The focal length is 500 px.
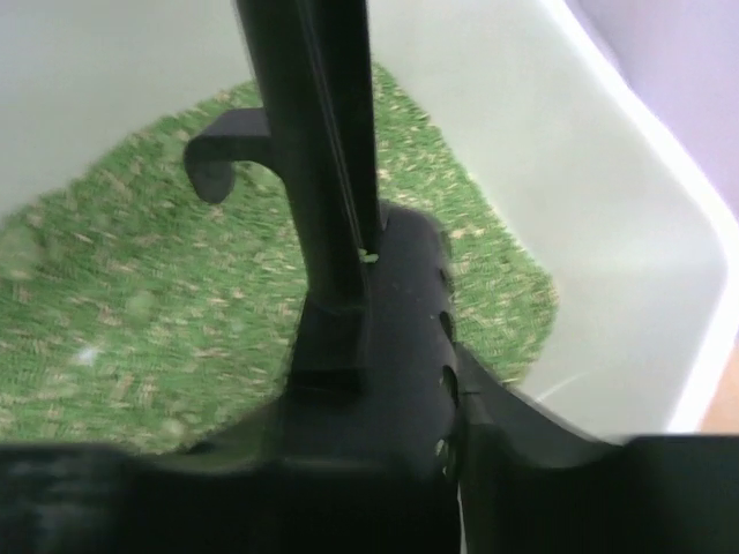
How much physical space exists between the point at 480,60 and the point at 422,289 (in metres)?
0.26

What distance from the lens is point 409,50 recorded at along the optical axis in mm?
343

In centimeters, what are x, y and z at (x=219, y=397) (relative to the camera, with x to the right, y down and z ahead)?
(-7.8, 6.4, 27.2)

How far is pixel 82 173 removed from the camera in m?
0.27

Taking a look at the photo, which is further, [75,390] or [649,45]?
[649,45]

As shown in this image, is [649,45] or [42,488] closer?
[42,488]

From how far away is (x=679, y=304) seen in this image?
276 millimetres

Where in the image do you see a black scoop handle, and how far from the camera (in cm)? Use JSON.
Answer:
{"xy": [301, 117], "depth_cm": 6.4}

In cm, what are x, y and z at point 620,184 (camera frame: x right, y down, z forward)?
(15.8, -5.8, 30.0)

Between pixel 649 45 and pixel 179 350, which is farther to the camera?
pixel 649 45

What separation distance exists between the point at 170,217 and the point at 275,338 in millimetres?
88

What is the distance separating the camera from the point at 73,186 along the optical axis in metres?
0.27

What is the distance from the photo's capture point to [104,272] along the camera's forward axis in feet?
0.87

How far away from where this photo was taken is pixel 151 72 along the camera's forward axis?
11.65 inches

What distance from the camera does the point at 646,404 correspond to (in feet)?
0.78

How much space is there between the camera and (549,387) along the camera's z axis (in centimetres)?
31.4

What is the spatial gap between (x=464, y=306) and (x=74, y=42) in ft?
0.90

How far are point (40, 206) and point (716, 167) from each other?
55.8 cm
